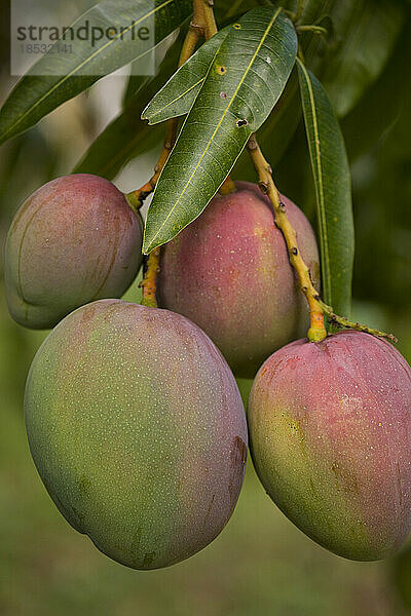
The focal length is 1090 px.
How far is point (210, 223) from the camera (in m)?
0.490
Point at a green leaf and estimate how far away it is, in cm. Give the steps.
Position in the image: (330, 191)
Edges: (297, 60), (344, 314)
Span in pixels = √((344 − 297)² + (314 − 60)²) = 258 px
Real span ≈ 12.5 cm
Distance = focal length × real span / span in pixels = 1090 × 12.5 / 258 = 52.8 cm
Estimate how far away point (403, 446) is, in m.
0.442
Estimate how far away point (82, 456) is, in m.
0.428
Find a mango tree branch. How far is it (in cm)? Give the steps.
Position in the image: (296, 256)
Edges: (249, 141), (333, 323)
Span in pixels = √((333 − 249)² + (323 − 141)²) = 200 px
Real span ≈ 8.9 cm
Distance = focal length × real span / span in pixels = 1090 × 8.9 / 200 = 48.5 cm
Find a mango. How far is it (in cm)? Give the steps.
Position in the image: (136, 431)
Edges: (95, 302), (179, 561)
Span in pixels = √((179 − 95)² + (561 − 302)²) = 272 px
Real span ≈ 10.9 cm
Distance = focal length × real span / span in pixels = 1090 × 10.9 / 272 = 43.7 cm
